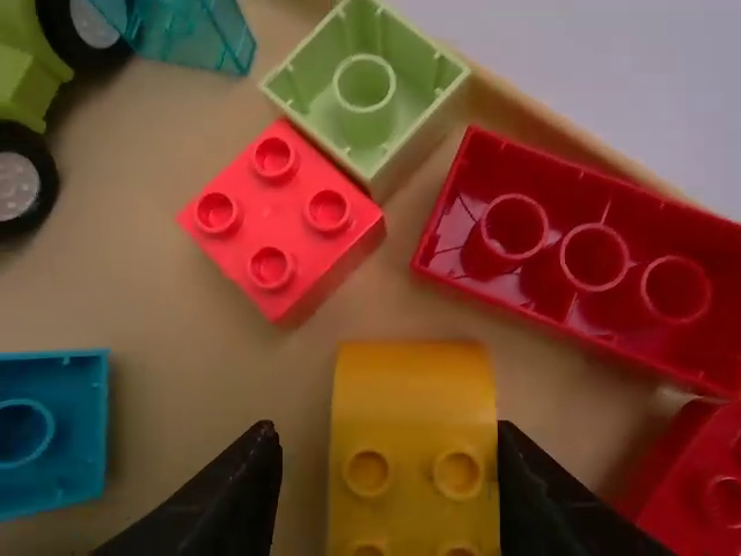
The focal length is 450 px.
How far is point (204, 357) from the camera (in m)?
0.111
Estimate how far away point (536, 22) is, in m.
0.120
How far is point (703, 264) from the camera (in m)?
0.095
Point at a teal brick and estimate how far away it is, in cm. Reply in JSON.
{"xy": [52, 434], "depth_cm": 9.3}
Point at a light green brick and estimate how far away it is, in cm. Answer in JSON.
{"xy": [365, 94], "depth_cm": 10.2}
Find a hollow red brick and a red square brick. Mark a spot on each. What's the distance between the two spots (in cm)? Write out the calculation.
Hollow red brick: at (579, 256), depth ≈ 9.4 cm
Red square brick: at (279, 221), depth ≈ 9.2 cm
Difference across the image ≈ 6.2 cm
Depth difference = 9.4 − 9.2 = 0.2 cm
Total distance = √(difference across the image² + depth difference²) = √(6.2² + 0.2²) = 6.2 cm
